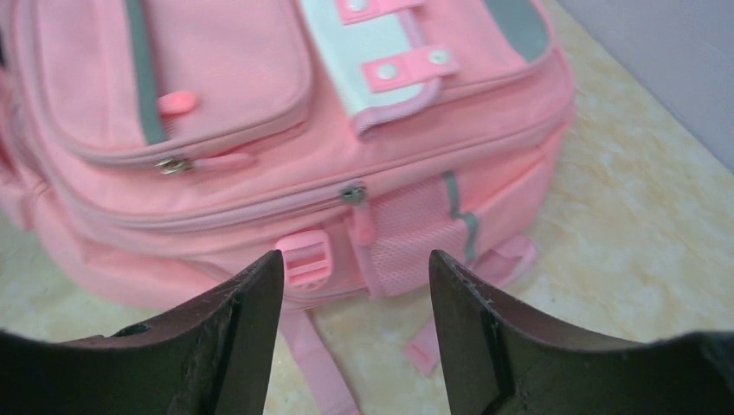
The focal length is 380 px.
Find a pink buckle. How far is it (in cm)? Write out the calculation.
Pixel: (393, 73)
Edge pixels: (367, 79), (452, 56)
Apparent size = √((452 - 367)² + (79 - 56)²) = 88 px
Physical size ≈ 5.5 cm
Depth = focal length · physical size / apparent size = 380 · 5.5 / 88 = 23.8 cm
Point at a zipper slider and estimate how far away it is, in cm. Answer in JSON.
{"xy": [352, 194], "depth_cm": 22.3}
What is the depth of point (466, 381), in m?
0.10
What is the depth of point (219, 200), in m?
0.21
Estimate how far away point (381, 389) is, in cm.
29.6
